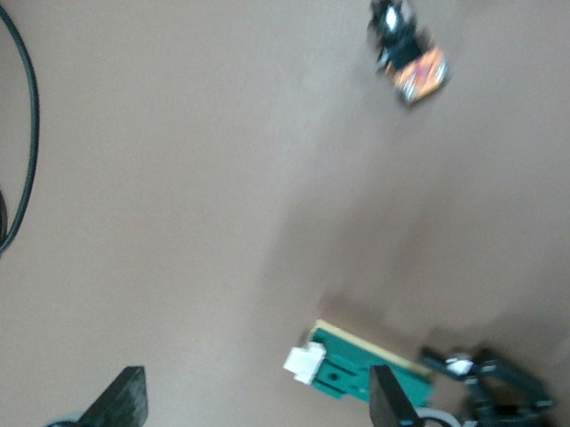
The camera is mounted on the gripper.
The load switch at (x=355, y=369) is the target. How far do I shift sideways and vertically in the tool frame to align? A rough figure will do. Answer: 0.07 metres right, 0.07 metres down
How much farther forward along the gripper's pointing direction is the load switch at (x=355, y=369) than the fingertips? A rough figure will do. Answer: about 0.16 metres
